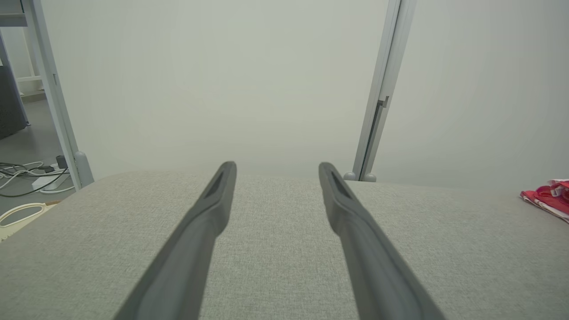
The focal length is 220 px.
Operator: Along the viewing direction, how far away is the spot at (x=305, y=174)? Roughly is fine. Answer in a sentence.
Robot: Seen from the camera, the spot at (x=305, y=174) lies at a depth of 0.75 meters.
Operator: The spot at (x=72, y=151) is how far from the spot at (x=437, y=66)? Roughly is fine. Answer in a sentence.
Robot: The estimated distance from the spot at (x=72, y=151) to the spot at (x=437, y=66) is 1.26 meters.
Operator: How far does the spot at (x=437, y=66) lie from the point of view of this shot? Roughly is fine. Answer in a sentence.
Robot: The distance between the camera and the spot at (x=437, y=66) comes out to 0.61 meters.
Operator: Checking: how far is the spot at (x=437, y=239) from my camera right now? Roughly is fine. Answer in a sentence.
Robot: In this image, the depth of the spot at (x=437, y=239) is roughly 0.29 meters.
